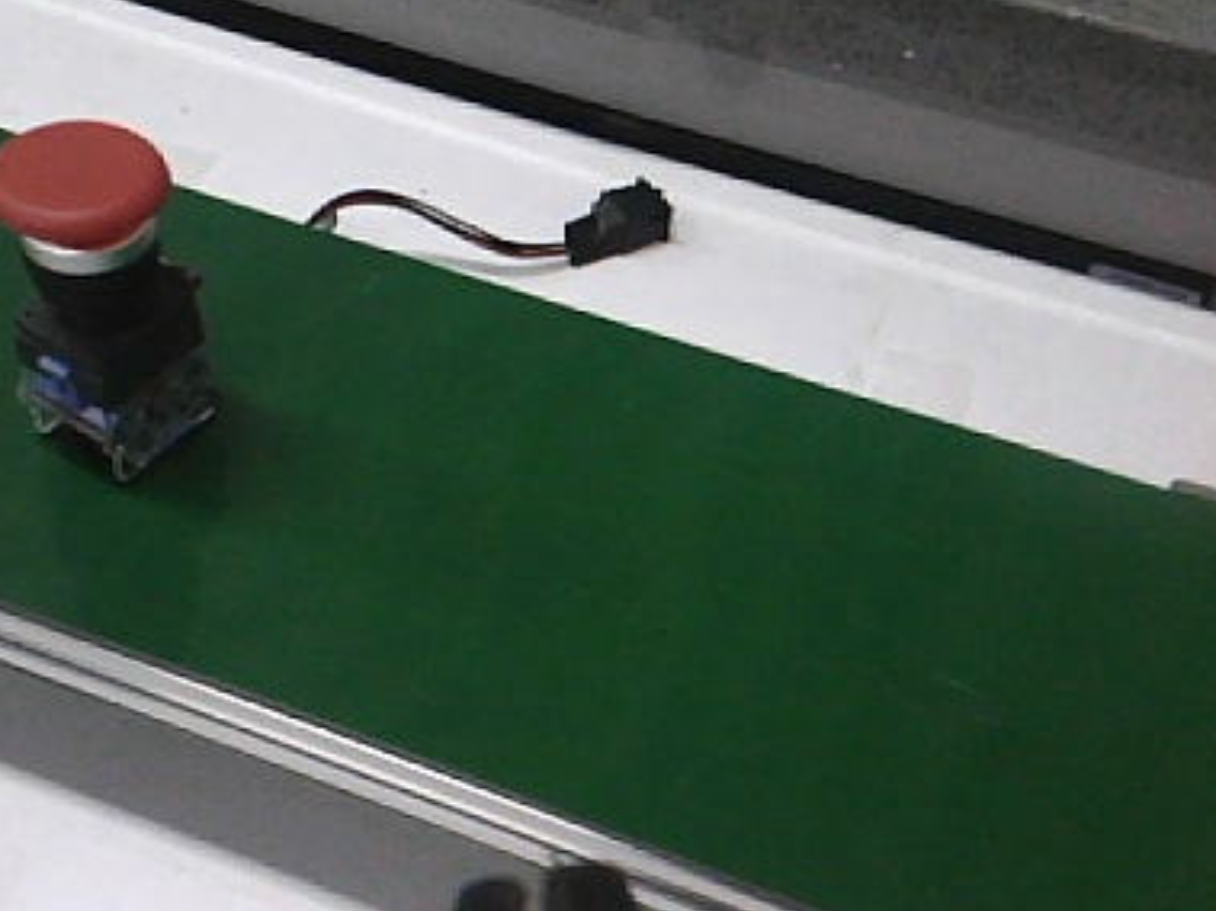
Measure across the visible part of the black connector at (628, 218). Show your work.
True size ≈ 3.9 cm
Edge pixels: (565, 241), (668, 204)
Size in pixels = sqrt((668 - 565)^2 + (241 - 204)^2) = 109 px
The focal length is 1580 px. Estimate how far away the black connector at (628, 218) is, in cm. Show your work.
Distance from the camera = focal length * true size / size in pixels = 1580 * 3.9 / 109 = 56.5 cm
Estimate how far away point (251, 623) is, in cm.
34.9
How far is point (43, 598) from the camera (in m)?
0.350
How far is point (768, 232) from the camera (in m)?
0.558
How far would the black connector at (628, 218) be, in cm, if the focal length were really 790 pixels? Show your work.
Distance from the camera = focal length * true size / size in pixels = 790 * 3.9 / 109 = 28.3 cm
